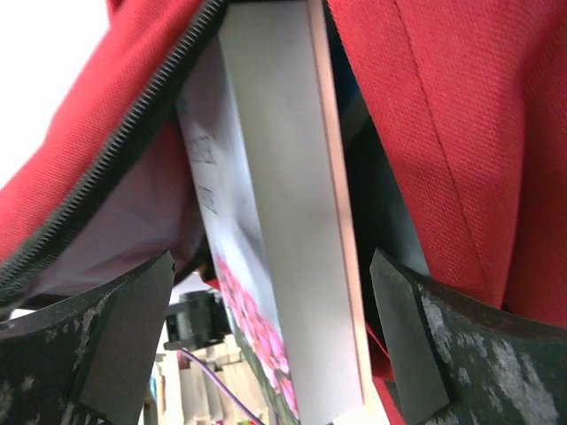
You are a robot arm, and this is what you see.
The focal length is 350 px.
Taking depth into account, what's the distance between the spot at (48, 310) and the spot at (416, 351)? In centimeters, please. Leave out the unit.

9.9

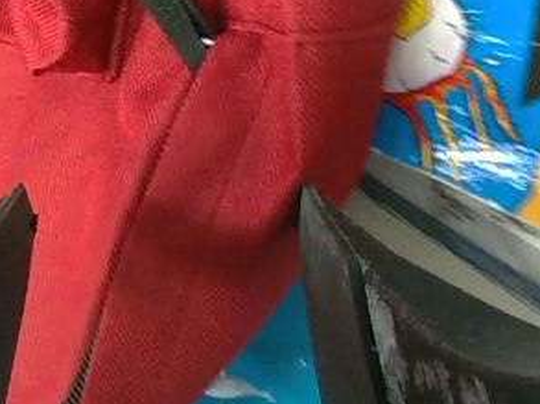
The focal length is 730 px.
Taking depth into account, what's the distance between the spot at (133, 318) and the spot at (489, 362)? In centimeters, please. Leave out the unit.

11.1

